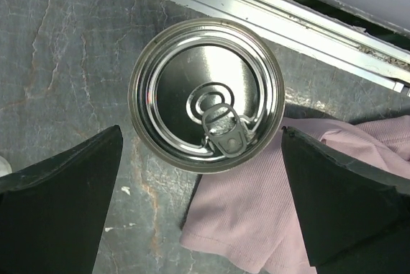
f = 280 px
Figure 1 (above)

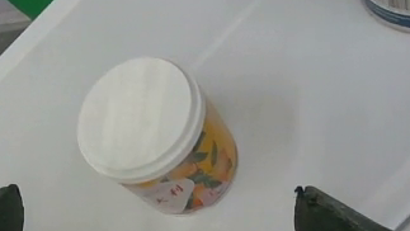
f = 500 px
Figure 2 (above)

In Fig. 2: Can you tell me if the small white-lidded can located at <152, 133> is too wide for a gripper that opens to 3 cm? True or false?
true
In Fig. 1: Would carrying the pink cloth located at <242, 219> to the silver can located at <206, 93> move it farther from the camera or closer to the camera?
closer
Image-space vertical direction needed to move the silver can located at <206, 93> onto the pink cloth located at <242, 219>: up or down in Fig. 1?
down
